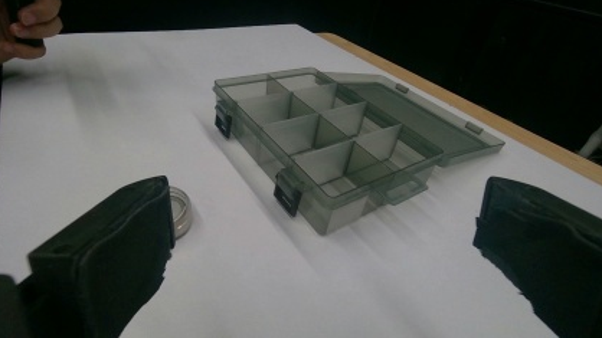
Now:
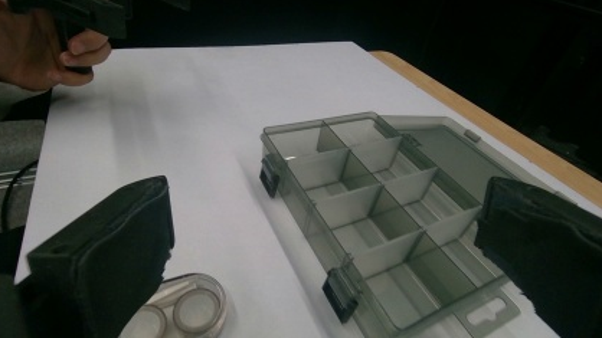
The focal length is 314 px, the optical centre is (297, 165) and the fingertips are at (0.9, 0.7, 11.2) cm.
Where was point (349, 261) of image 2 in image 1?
[292, 162]
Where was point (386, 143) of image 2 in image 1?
[325, 89]
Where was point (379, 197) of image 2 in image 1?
[319, 127]
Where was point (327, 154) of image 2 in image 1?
[273, 97]
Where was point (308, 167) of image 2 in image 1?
[258, 109]
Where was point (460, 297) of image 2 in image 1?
[381, 177]
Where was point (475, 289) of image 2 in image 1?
[393, 172]
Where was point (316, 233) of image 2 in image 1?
[267, 160]
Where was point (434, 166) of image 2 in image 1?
[364, 101]
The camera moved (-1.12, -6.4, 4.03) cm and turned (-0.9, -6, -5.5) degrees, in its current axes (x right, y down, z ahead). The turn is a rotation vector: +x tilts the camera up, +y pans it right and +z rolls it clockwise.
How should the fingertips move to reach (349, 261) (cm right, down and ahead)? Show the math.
Match in image 1: (292, 162)
Lens distortion: small
Corrected for the turn = (292, 162) rotated by (0.9, 6, 5.5) degrees = (325, 158)
Parallax in y = 158 - 261 = -103 px
Pixels from centre = 158 - 165 = -7 px
Depth = (focal length × move down - pixels from centre × move ahead) / parallax = (314 × (-6.4) - (-7) × 4.03) / (-103) = (-2009.6 - (-28.21)) / (-103) = -1981.39 / (-103) = 19.2 cm
Right of the camera = (x - centre x) × depth / focal length = (349 - 297) × 19.2 / 314 = 3.2 cm
Down from the camera = (y - centre y) × depth / focal length = (261 - 165) × 19.2 / 314 = 5.9 cm
Offset = (right, down, depth) - fingertips = (3.2, 5.9, 19.2) - (0.9, 0.7, 11.2) = (2.3, 5.2, 8.0) cm
Between the fingers? no
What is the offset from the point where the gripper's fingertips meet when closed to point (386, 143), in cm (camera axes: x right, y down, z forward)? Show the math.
Match in image 1: (325, 89)
Lens distortion: small
Corrected for the turn = (325, 89) rotated by (0.9, 6, 5.5) degrees = (366, 87)
Parallax in y = 87 - 143 = -56 px
Pixels from centre = 87 - 165 = -78 px
Depth = (focal length × move down - pixels from centre × move ahead) / parallax = (314 × (-6.4) - (-78) × 4.03) / (-56) = (-2009.6 - (-314.34)) / (-56) = -1695.26 / (-56) = 30.3 cm
Right of the camera = (x - centre x) × depth / focal length = (386 - 297) × 30.3 / 314 = 8.6 cm
Down from the camera = (y - centre y) × depth / focal length = (143 - 165) × 30.3 / 314 = -2.1 cm
Offset = (right, down, depth) - fingertips = (8.6, -2.1, 30.3) - (0.9, 0.7, 11.2) = (7.7, -2.8, 19.1) cm
Between the fingers? no
